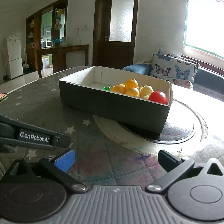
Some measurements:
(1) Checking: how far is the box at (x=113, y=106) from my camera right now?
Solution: Around 11.1 in.
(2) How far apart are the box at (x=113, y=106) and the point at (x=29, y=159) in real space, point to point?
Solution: It's about 8.1 in.
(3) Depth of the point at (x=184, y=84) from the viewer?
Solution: 56.2 in from the camera.
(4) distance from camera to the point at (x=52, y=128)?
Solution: Maybe 10.6 in.
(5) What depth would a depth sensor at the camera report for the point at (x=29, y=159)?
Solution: Roughly 7.4 in from the viewpoint.
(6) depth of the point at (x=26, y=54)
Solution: 142.9 in.
